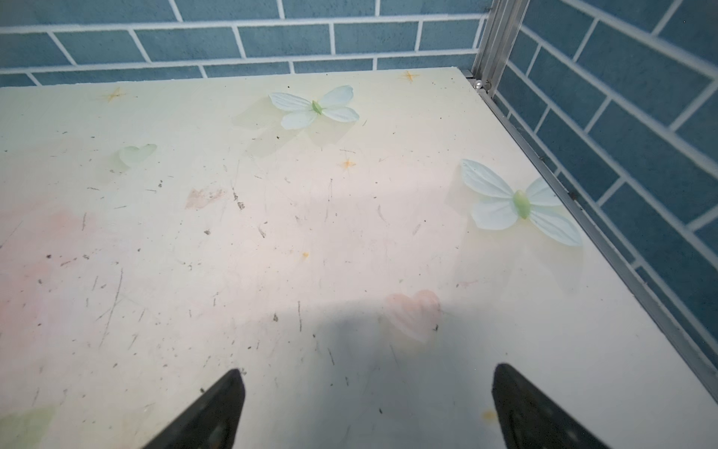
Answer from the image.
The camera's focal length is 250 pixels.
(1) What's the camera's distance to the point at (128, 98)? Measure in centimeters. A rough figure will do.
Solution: About 31 cm from the camera.
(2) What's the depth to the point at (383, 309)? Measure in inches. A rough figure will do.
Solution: I'd say 7 in.
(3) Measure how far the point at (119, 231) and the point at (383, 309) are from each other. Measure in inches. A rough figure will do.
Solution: That's roughly 8 in.
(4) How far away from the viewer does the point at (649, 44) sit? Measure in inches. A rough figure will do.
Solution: It's 9 in away.
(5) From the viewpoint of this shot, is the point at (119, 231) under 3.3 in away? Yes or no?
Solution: no
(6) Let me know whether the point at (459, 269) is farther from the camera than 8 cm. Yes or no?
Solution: yes
